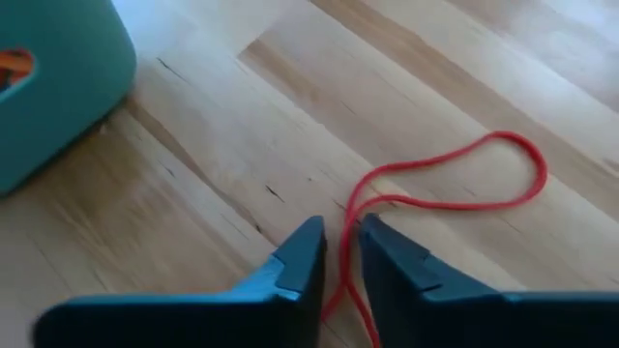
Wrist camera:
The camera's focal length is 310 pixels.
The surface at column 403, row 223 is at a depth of 114 millimetres.
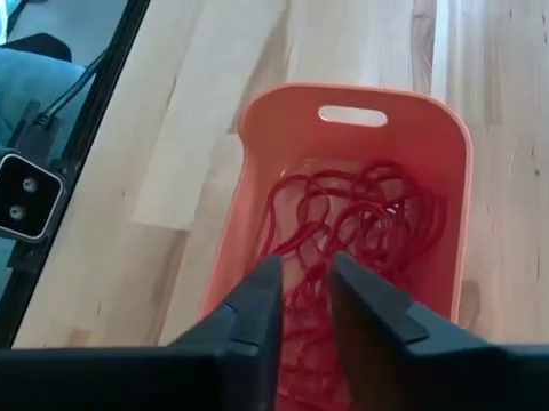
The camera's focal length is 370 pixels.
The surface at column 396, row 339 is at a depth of 61 millimetres.
